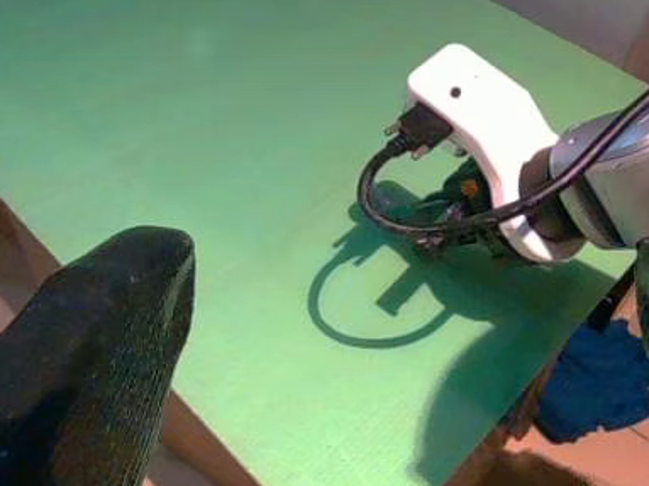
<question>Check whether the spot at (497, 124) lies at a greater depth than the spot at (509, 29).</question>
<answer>No</answer>
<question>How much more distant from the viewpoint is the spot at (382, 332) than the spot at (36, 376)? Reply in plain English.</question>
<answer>The range offset of the spot at (382, 332) beyond the spot at (36, 376) is 30.7 cm.</answer>
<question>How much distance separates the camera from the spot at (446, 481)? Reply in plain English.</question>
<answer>The z-distance from the camera to the spot at (446, 481) is 32.4 cm.</answer>
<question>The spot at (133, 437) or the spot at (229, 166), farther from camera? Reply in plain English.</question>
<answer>Of the pair the spot at (133, 437) and the spot at (229, 166), the one farther out is the spot at (229, 166).</answer>
